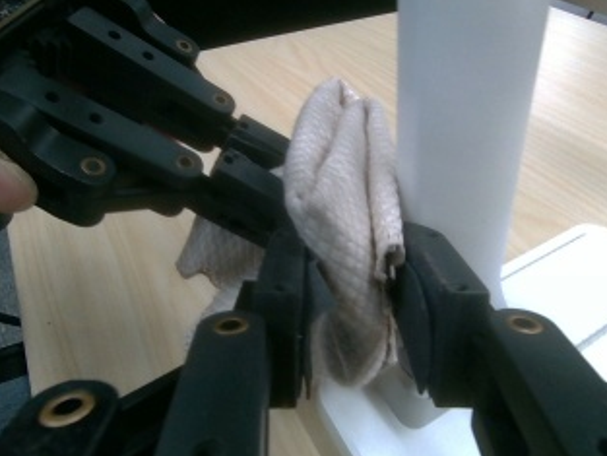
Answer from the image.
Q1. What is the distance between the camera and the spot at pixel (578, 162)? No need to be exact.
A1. Approx. 28 cm

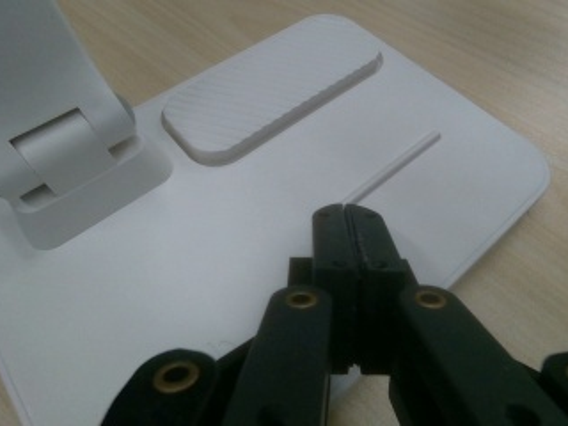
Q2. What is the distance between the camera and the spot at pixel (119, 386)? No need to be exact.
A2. Approx. 10 cm

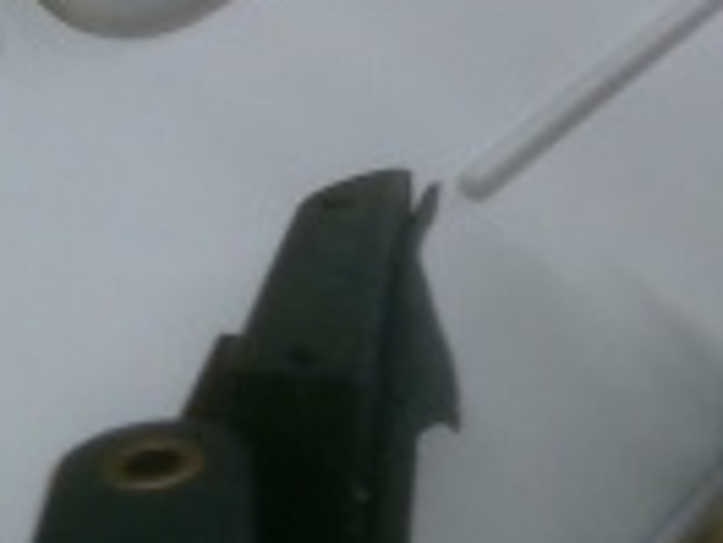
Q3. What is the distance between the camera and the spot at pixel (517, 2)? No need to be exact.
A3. Approx. 13 cm

